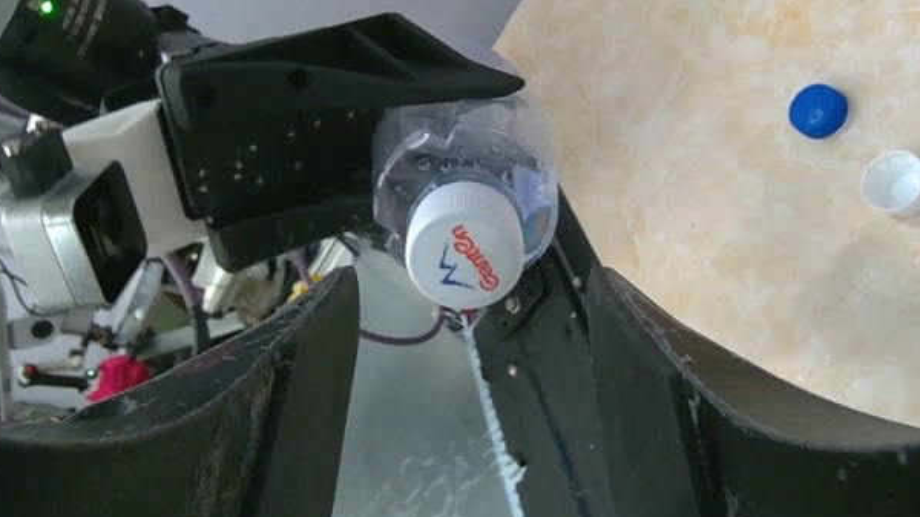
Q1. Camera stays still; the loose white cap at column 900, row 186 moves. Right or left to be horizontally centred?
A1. left

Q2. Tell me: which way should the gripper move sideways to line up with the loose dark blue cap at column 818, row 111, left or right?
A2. right

